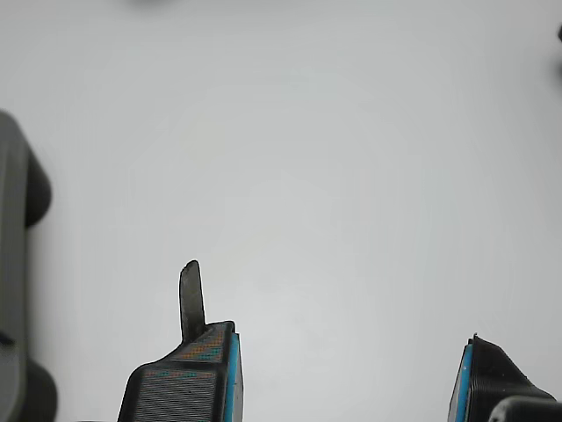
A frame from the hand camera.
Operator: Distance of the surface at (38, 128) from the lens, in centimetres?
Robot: Depth: 33.5 cm.
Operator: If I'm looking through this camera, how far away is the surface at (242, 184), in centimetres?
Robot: Its depth is about 32.2 cm.
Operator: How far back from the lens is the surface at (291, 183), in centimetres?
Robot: Approximately 32.3 cm.
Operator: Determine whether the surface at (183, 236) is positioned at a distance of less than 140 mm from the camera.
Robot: No
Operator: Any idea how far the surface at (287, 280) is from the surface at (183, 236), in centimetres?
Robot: I'd say 5.8 cm.
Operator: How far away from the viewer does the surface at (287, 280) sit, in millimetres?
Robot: 300 mm, roughly.
